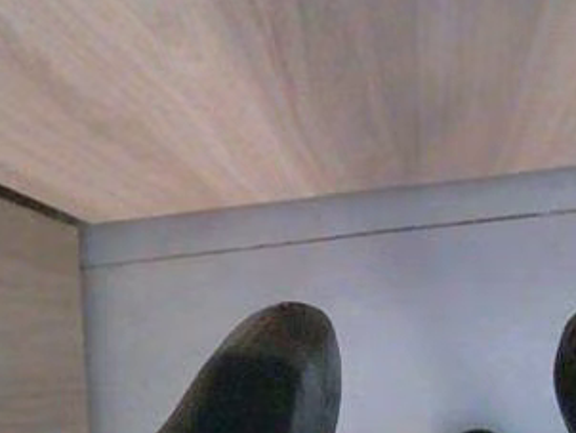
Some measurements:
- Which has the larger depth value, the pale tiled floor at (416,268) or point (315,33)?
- the pale tiled floor at (416,268)
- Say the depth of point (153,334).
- 71.3 cm
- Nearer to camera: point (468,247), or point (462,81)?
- point (462,81)
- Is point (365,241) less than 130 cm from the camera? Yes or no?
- yes
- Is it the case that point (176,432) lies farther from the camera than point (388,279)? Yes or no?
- no
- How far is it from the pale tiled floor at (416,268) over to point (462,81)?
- 28.1 cm
